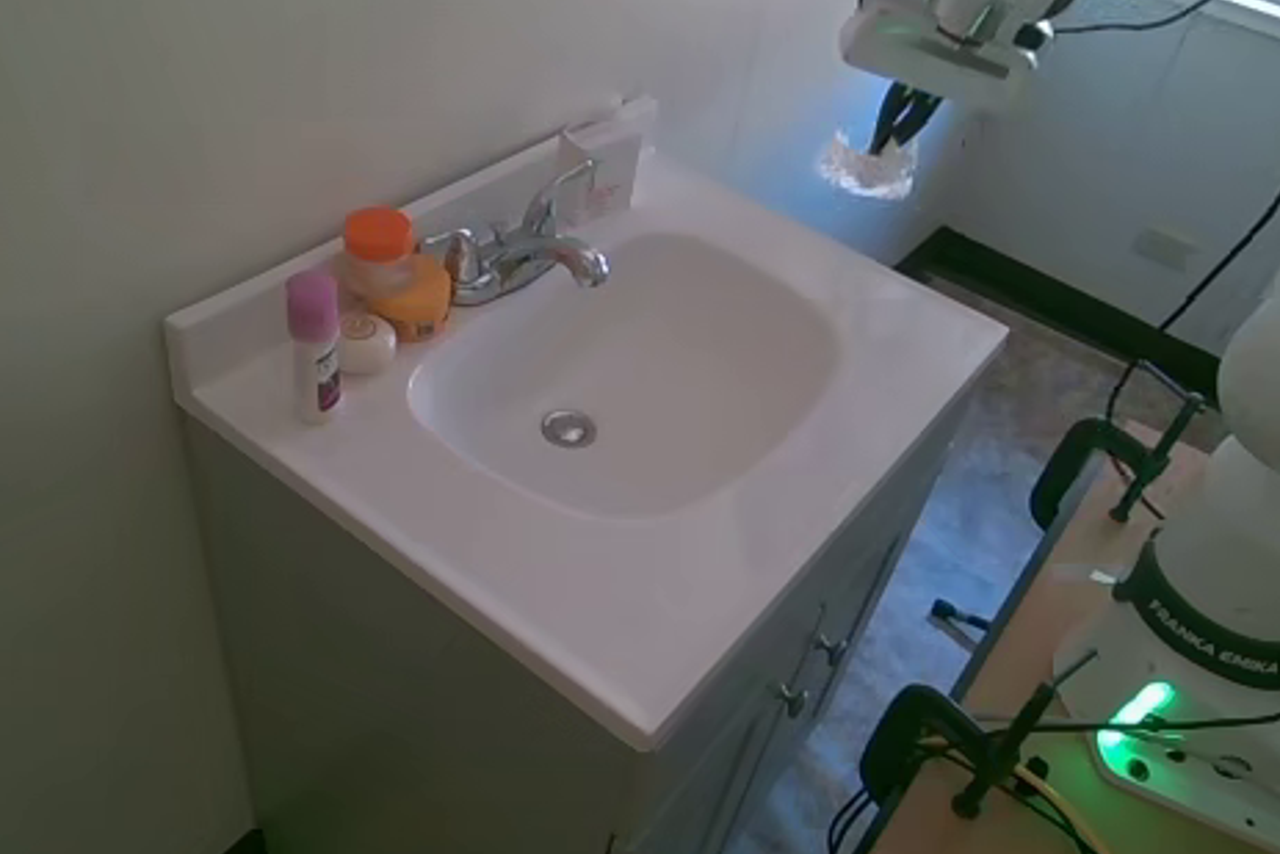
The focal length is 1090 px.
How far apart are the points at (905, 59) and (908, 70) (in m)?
0.013
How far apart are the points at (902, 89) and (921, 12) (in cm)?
8.6
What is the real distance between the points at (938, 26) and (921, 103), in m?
0.090
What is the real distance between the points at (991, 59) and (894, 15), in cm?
11.5
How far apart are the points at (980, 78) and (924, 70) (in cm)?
5.8
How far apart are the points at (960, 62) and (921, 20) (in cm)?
6.4
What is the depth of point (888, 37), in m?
1.066
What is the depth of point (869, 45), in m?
1.072
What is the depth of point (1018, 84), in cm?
109.8
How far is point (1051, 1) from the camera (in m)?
0.912
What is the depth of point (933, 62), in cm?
108.4
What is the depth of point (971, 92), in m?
1.107
